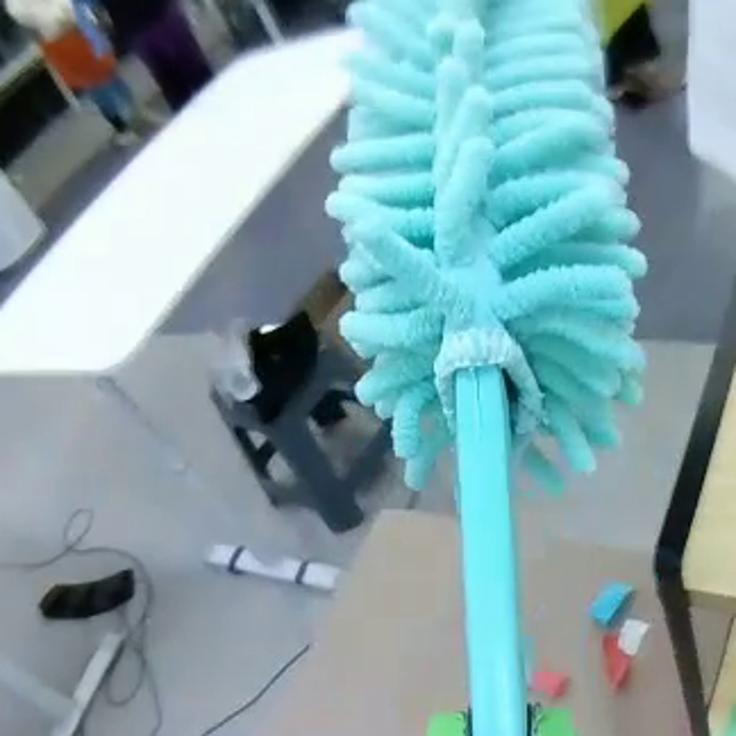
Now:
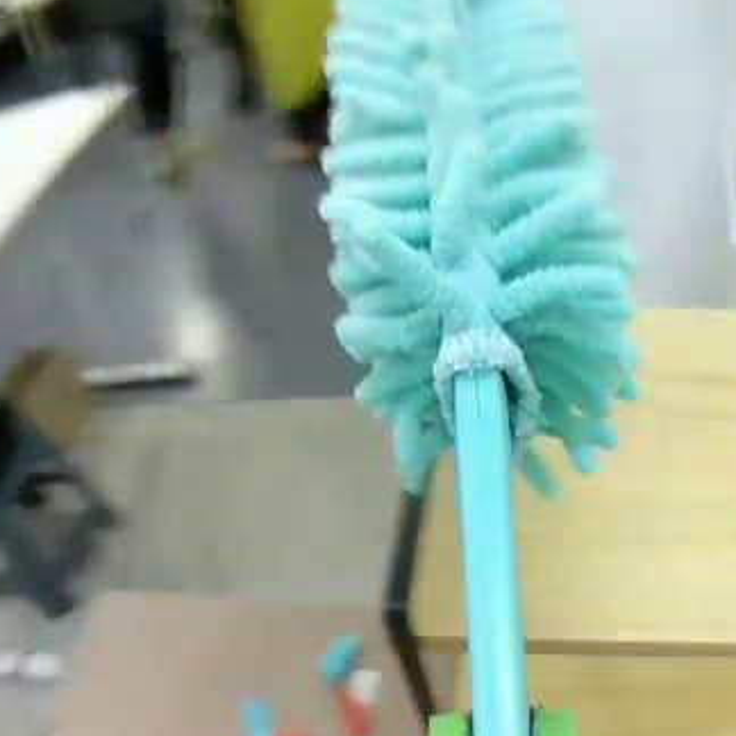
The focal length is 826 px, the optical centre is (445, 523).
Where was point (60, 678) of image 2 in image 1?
[336, 589]
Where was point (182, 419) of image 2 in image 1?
hidden
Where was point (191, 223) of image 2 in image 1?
hidden
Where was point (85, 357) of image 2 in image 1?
hidden
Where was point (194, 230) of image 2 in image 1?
hidden
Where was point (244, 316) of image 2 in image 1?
hidden
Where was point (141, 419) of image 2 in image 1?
hidden
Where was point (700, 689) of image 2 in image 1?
out of view
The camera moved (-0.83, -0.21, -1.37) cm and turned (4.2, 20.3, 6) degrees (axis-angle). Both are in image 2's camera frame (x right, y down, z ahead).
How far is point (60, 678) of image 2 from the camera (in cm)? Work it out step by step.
Same point in image 1: (336, 589)
Lens distortion: too large to triangulate
Estimated depth ≈ 174.3 cm
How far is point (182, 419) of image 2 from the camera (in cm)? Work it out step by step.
Same point in image 1: hidden, so can't triangulate
Estimated depth ≈ 224.7 cm
